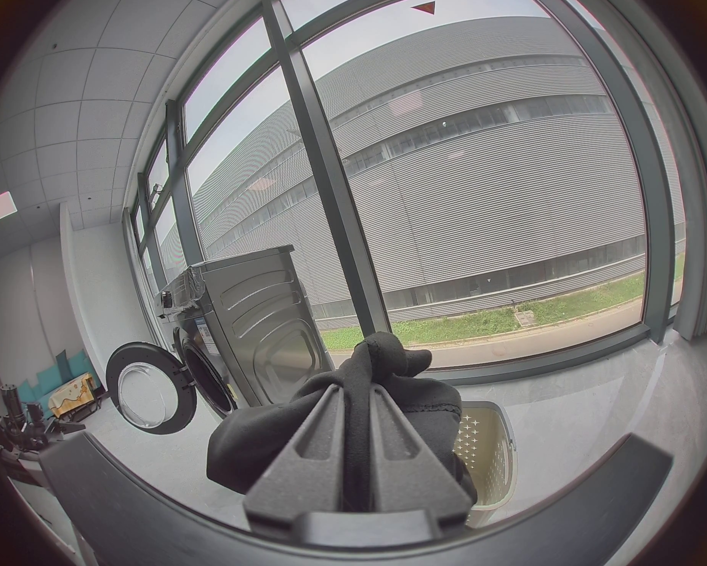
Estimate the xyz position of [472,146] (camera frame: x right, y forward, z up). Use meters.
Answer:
(0.446, 0.576, 0.508)

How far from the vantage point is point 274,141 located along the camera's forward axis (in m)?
0.910

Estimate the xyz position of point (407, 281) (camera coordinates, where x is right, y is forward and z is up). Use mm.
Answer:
(234, 842, 5)

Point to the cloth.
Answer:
[382,369]

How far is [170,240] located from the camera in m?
1.669

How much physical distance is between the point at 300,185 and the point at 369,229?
434mm

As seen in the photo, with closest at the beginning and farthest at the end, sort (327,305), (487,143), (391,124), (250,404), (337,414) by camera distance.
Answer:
(337,414)
(250,404)
(487,143)
(391,124)
(327,305)

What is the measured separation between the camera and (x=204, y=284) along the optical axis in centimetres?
42.2

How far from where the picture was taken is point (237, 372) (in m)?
0.450

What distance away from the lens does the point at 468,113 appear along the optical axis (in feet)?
1.756

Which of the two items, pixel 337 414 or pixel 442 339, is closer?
pixel 337 414

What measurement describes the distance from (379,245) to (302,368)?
1.905 ft

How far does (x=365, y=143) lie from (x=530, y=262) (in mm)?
825

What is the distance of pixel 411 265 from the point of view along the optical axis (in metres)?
0.814

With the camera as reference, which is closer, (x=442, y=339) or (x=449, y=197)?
(x=449, y=197)

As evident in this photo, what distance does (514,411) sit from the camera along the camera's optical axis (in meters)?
0.556

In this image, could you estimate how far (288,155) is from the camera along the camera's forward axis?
900 millimetres

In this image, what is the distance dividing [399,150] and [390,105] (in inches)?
8.30
